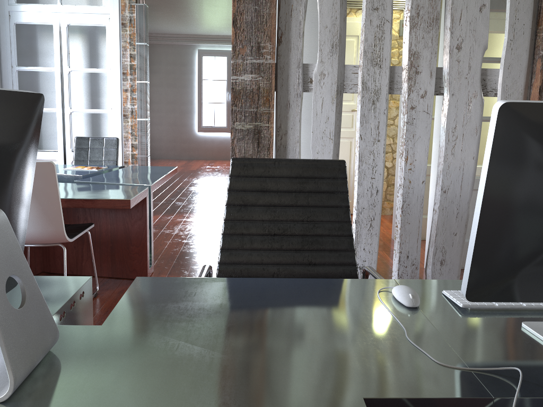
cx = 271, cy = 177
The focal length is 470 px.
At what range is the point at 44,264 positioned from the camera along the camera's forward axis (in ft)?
11.2

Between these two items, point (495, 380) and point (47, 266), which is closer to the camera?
point (495, 380)

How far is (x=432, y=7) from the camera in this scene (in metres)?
1.94

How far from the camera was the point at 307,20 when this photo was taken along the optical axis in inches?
86.3

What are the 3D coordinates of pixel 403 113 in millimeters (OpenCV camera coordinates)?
(564, -275, 2009)

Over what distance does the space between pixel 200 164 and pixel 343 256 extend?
9303 mm

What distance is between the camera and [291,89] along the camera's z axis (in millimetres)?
1966

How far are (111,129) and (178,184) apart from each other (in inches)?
104

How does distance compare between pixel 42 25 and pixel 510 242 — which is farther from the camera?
pixel 42 25

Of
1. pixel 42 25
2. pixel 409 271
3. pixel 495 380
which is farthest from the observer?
pixel 42 25

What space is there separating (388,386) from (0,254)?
0.68 meters

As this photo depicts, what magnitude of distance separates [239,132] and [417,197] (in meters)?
0.83

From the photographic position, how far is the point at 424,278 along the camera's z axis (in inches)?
137

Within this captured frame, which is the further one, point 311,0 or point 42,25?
point 42,25

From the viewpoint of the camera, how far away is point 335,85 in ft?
6.47

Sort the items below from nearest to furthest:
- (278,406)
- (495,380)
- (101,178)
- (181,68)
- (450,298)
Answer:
(278,406) < (495,380) < (450,298) < (101,178) < (181,68)

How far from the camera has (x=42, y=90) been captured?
5.36 metres

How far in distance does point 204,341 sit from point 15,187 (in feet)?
1.52

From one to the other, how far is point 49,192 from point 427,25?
1.99 metres

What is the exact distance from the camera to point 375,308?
3.64 feet

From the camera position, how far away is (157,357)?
863 mm

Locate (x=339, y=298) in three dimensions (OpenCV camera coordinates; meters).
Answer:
(0.17, 0.30, 1.16)

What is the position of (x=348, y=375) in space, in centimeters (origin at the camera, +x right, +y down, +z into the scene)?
(13, 35, 82)
